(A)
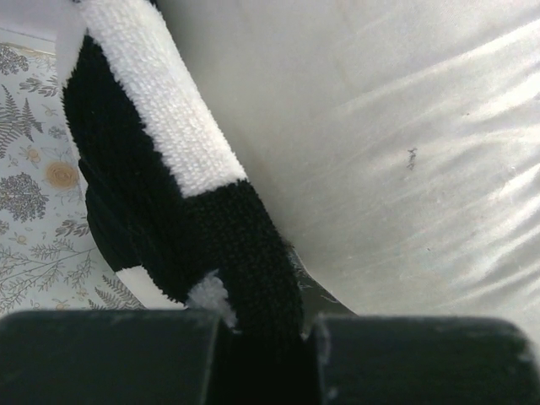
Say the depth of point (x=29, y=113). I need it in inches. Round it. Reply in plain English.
Around 19 inches.

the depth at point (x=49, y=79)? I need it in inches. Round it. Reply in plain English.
That's 21 inches.

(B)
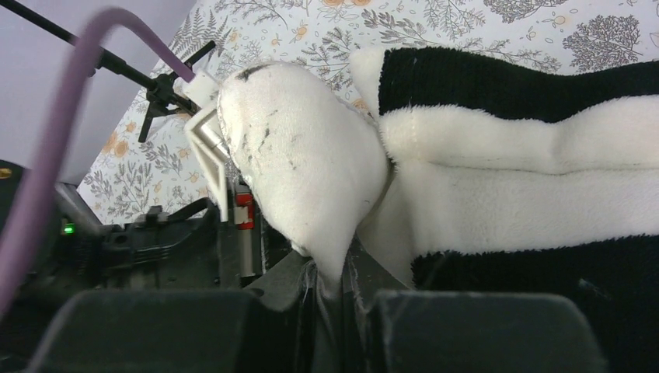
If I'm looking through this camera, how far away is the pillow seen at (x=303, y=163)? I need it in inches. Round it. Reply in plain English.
It's roughly 4 inches from the lens.

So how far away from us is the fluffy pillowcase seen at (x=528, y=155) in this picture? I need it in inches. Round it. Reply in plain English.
That's 5 inches.

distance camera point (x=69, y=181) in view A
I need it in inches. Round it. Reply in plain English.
20 inches or so.

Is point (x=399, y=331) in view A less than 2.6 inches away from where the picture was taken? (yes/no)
yes

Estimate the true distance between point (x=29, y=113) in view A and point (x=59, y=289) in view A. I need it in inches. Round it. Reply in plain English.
roughly 9 inches

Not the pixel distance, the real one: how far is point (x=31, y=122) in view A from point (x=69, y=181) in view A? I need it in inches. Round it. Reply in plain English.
4 inches

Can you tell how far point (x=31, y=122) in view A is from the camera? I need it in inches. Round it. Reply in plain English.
That's 19 inches.

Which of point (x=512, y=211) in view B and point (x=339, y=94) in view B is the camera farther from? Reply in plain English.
It's point (x=339, y=94) in view B.

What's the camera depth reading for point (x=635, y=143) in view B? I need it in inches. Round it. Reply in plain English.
5 inches.

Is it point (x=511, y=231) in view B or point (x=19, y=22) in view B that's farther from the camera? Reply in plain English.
I think point (x=19, y=22) in view B.

